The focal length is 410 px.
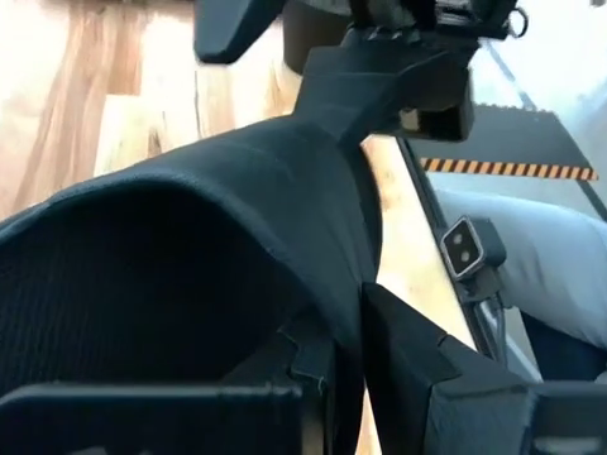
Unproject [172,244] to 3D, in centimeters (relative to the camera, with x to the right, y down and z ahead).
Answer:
(-3.9, 0.5, 12.5)

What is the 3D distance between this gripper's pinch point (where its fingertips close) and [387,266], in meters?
0.29

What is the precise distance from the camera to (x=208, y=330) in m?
0.13

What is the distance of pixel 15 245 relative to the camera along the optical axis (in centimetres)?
10.6

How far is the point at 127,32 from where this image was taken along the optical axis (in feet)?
1.69

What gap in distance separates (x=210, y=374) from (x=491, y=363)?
9.3 cm

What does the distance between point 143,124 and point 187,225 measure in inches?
13.77

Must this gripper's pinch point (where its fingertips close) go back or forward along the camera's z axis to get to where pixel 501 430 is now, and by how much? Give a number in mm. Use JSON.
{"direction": "back", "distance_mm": 73}

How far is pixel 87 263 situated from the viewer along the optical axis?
11.5cm

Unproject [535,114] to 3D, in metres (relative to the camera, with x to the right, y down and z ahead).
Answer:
(1.309, -0.638, 2.250)

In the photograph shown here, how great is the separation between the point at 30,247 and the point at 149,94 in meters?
0.40

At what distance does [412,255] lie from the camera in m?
0.40

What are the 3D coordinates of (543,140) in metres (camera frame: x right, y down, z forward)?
(1.260, -0.455, 2.094)

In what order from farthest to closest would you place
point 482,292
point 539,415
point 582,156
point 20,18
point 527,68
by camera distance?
point 527,68 → point 582,156 → point 20,18 → point 482,292 → point 539,415

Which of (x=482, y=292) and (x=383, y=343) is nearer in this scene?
(x=383, y=343)

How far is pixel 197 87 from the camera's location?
482 millimetres

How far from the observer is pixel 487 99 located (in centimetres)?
234.4

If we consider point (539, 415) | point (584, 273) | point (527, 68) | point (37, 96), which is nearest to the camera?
point (539, 415)

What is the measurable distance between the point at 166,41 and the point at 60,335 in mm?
499

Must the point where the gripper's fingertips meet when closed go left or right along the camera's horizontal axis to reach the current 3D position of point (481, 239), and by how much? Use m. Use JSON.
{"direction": "right", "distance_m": 0.141}

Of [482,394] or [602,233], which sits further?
[602,233]

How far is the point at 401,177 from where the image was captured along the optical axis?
461 mm

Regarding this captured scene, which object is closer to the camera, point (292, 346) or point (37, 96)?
point (292, 346)

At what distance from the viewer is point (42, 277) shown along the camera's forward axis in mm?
109

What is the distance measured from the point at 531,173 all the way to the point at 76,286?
2.21 m

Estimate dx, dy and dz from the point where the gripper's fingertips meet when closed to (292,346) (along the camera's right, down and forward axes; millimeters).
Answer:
(-16, 0, -39)

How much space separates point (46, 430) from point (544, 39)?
3.77m
